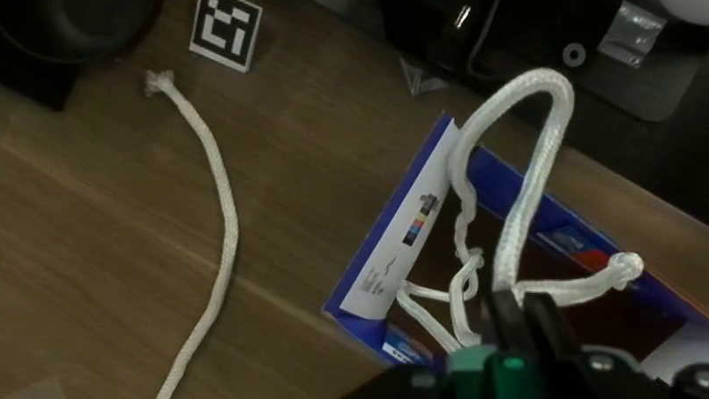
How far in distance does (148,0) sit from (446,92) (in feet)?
1.030

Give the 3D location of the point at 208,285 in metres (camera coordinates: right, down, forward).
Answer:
(-0.154, 0.092, 0.696)

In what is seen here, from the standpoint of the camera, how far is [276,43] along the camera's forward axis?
69.0cm

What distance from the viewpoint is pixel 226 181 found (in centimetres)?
68.8

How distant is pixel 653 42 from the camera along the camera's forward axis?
0.533 m

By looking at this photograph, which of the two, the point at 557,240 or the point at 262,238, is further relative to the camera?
the point at 262,238

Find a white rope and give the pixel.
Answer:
(533, 190)

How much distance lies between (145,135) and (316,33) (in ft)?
0.688

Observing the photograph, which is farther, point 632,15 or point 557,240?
point 632,15

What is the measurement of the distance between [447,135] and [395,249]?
90 millimetres

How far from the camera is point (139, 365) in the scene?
70.6cm

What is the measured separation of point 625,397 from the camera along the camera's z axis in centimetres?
10.8

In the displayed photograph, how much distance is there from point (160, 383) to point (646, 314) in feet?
1.644

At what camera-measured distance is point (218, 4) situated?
0.676m

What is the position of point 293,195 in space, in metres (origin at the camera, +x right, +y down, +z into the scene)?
(-0.063, -0.003, 0.686)

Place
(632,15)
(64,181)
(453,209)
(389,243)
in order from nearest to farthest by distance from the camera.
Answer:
(389,243), (632,15), (453,209), (64,181)

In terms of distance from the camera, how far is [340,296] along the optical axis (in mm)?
457

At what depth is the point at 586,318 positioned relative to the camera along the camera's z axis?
63.8 cm
